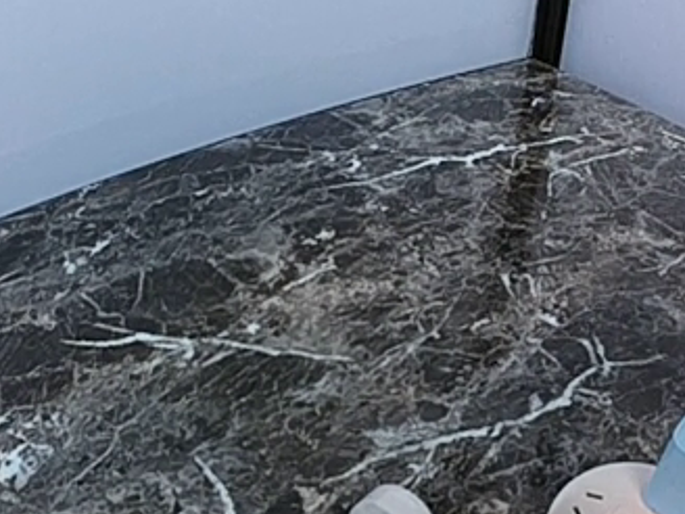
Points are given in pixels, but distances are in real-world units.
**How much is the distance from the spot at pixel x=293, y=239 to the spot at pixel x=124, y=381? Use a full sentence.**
The spot at pixel x=293, y=239 and the spot at pixel x=124, y=381 sit about 16.7cm from each other.

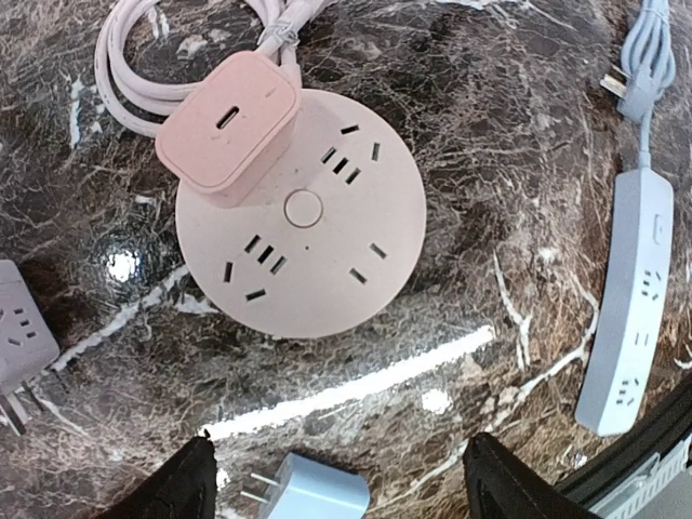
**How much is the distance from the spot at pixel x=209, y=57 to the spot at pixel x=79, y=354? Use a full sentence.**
The spot at pixel x=209, y=57 and the spot at pixel x=79, y=354 sit about 16.3cm from each other.

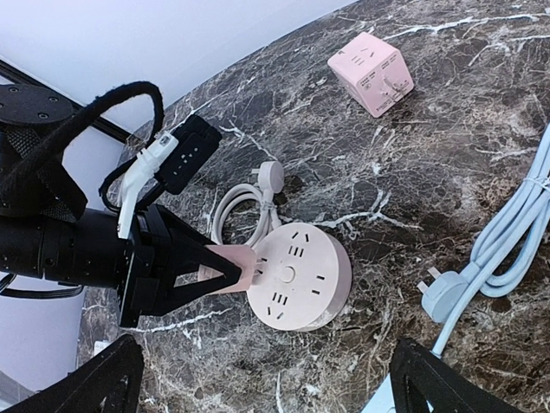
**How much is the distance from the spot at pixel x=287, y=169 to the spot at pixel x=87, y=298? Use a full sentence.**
The spot at pixel x=287, y=169 and the spot at pixel x=87, y=298 sit about 60.9cm from each other.

